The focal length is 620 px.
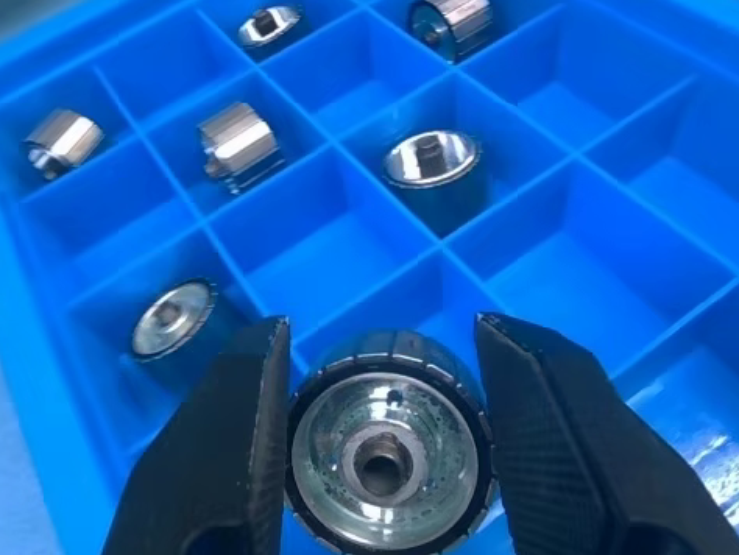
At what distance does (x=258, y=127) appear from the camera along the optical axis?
0.220m

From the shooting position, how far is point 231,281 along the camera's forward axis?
0.646 ft

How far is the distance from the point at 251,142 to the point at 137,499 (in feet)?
0.579

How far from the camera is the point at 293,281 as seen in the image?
0.214 metres

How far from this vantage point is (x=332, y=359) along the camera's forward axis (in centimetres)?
9.6

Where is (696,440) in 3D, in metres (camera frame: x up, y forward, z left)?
(-0.044, 0.171, -0.088)

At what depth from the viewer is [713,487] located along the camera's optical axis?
0.541 feet

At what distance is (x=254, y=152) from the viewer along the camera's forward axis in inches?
8.74

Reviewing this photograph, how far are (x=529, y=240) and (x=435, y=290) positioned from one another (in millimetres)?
38

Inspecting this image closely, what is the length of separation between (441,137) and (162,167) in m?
0.099

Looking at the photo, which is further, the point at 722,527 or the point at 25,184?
the point at 25,184

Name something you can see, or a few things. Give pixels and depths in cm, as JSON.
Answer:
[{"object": "roller", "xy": [387, 466], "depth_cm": 9.6}]

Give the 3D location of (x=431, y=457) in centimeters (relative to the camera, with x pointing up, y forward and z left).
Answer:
(-2.8, 9.5, -0.9)

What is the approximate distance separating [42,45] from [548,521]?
0.268 metres

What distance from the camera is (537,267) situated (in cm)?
20.4

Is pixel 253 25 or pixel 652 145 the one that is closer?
pixel 652 145

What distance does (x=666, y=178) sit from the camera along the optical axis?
21.5 cm

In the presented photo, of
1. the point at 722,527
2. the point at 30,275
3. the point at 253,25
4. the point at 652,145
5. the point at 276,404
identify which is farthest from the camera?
the point at 253,25
